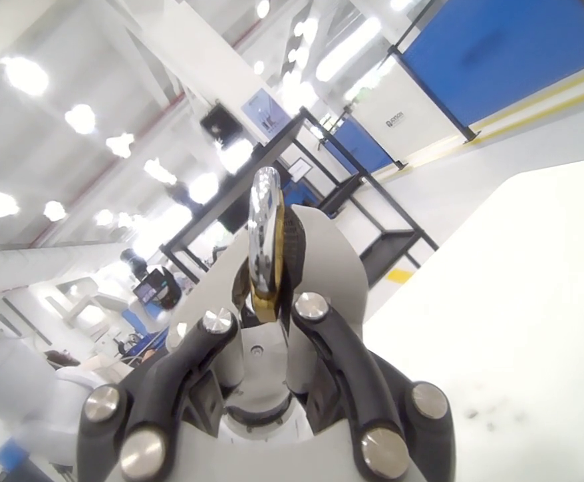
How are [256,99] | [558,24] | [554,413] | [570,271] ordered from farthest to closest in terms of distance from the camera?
[256,99] → [558,24] → [570,271] → [554,413]

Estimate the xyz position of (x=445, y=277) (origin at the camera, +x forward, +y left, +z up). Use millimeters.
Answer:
(544, -256, -60)

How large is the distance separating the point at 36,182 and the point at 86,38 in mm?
2043

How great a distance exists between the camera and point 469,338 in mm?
401

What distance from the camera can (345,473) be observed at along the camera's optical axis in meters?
0.06

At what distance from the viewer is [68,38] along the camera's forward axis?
304.8cm

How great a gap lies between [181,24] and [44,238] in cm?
397.1

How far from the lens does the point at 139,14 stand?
291.1cm

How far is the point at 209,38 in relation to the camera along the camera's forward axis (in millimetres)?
3167

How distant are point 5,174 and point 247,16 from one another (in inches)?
151.63

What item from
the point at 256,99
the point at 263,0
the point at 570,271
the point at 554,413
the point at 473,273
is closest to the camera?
the point at 554,413

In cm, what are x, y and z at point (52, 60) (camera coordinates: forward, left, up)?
(308.0, 251.0, 188.9)

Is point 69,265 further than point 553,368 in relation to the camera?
Yes

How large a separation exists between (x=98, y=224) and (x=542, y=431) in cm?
619.9

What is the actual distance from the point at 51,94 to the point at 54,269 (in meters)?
2.80

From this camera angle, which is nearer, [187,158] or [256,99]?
[256,99]

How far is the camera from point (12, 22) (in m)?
2.42

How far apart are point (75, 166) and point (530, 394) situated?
5.45 metres

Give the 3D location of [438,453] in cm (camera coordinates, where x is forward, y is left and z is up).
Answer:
(6.8, -3.1, -4.5)

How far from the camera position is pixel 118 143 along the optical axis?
466.0cm

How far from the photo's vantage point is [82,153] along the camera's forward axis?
4.32m

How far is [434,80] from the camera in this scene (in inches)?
111.23

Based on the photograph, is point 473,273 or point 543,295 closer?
point 543,295
